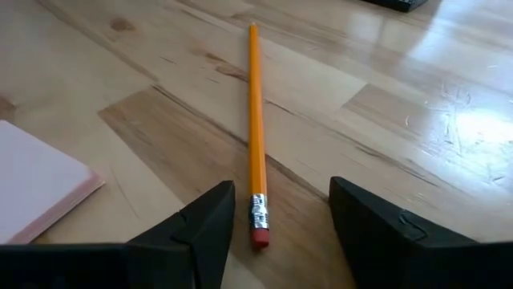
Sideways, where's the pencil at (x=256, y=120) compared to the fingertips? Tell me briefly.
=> It's 1.3 cm left.
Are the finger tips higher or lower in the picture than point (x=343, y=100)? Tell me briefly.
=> In the picture, the finger tips appear lower than point (x=343, y=100).
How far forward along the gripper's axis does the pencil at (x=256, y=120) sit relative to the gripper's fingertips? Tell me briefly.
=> Looks like 2.6 cm.
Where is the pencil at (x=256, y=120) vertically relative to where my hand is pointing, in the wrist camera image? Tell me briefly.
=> Go 2.2 cm up.
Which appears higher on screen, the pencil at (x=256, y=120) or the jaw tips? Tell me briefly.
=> The pencil at (x=256, y=120) is higher in the photo.
